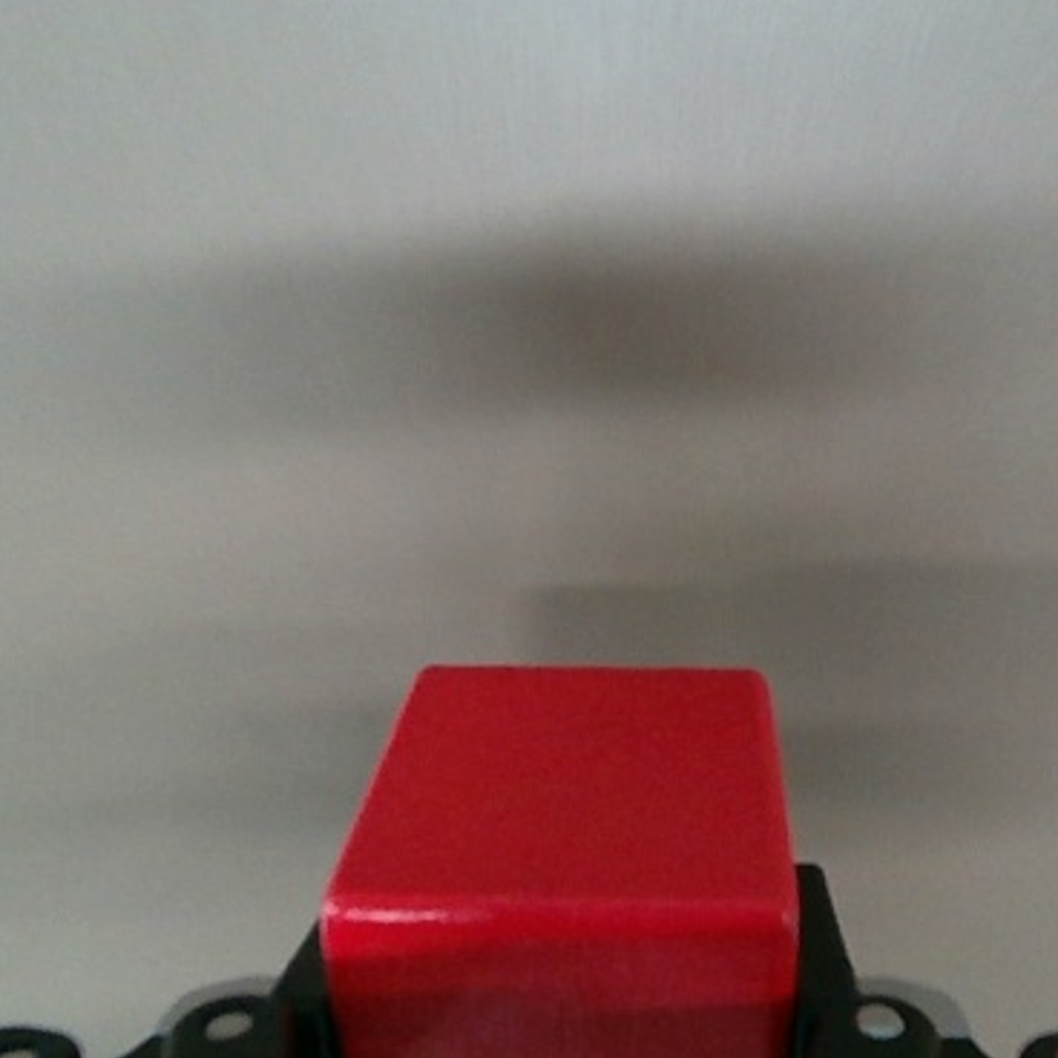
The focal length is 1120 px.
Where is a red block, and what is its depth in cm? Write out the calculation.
Position in the image: (564, 892)
Endpoints: (323, 922), (794, 922)
Size in pixels = 794 − 323 = 471 px
Real size ≈ 4.7 cm
Distance = focal length × real size / size in pixels = 1120 × 4.7 / 471 = 11.2 cm
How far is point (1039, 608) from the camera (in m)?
0.200
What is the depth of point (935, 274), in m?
0.180
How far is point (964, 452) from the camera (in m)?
0.190
